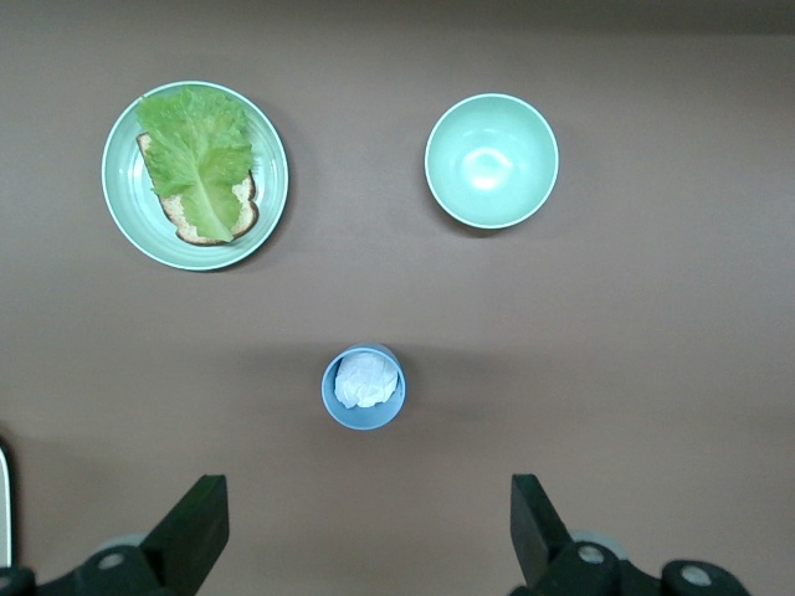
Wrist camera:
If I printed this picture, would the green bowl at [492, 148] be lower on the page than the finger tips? no
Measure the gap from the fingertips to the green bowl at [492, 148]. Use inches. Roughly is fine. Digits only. 17
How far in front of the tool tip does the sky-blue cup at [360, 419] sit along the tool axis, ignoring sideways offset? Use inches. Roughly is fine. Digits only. 12
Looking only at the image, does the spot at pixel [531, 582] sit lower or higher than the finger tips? lower
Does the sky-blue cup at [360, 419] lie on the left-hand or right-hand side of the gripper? left
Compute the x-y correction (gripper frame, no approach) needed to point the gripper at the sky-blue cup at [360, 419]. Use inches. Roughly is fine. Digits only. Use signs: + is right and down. [-1, 3]
